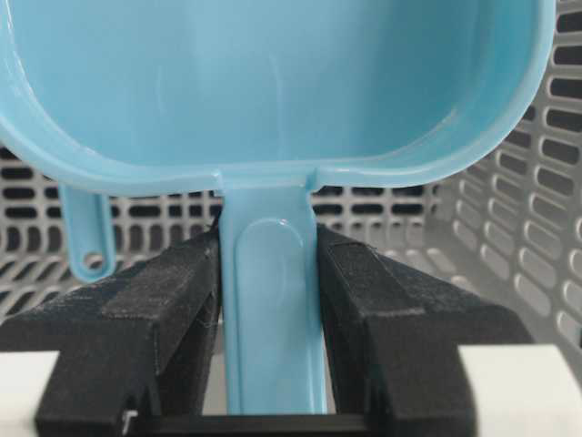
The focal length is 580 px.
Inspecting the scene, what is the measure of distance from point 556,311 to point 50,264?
11.80 inches

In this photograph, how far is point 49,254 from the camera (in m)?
0.384

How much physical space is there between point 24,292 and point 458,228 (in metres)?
0.278

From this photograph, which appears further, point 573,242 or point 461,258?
point 461,258

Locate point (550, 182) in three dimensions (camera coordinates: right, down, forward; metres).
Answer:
(0.134, -0.016, 0.287)

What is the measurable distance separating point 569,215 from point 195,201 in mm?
231

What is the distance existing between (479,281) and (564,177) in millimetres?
93

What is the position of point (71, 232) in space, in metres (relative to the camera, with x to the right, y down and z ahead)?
(-0.113, 0.010, 0.313)

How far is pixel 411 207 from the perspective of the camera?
1.321 ft

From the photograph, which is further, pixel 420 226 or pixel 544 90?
pixel 420 226

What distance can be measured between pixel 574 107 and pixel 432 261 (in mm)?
135

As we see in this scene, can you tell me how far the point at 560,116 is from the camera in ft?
0.952

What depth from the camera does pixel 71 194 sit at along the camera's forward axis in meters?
0.309

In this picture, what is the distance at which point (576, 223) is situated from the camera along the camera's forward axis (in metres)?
0.264

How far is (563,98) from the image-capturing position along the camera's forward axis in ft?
0.933

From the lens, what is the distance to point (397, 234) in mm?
402

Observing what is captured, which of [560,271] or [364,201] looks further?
[364,201]

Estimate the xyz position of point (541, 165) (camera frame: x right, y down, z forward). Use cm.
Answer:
(13.2, -2.5, 29.3)

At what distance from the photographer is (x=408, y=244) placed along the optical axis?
395 millimetres

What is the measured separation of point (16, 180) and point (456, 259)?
11.55 inches

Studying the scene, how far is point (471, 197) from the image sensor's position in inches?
14.43
